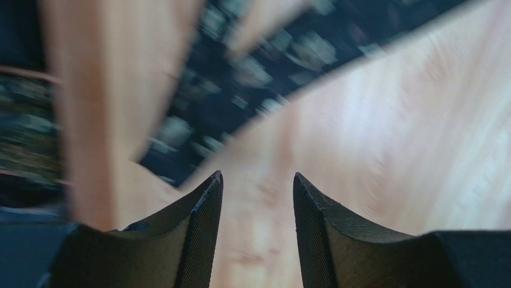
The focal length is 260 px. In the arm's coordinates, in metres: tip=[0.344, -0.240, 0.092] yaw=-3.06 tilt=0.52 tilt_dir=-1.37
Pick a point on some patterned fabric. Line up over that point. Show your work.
Patterned fabric: pixel (29, 140)
Spot straight below the gripper: (265, 132)
Error right in the image ~ -0.161 m
Error up in the image ~ 0.010 m, after correcting for the viewing angle (in raw pixels, the point is below the landing spot)
Image right, in the arm's axes = (cos(yaw), sin(yaw)) = (cos(-3.06), sin(-3.06)) = (-0.997, -0.082)
Image up, in the arm's axes = (-sin(yaw), cos(yaw)) = (0.082, -0.997)
Move = error right * image right + error up * image up = -0.161 * (-0.997, -0.082) + 0.010 * (0.082, -0.997) = (0.161, 0.003) m
Goal = tip + move = (0.344, -0.240) + (0.161, 0.003) = (0.505, -0.237) m
Length of the move = sqrt(0.161**2 + 0.003**2) = 0.161 m
Lined up before the move (within 0.02 m)? 0.161 >= 0.02, so no
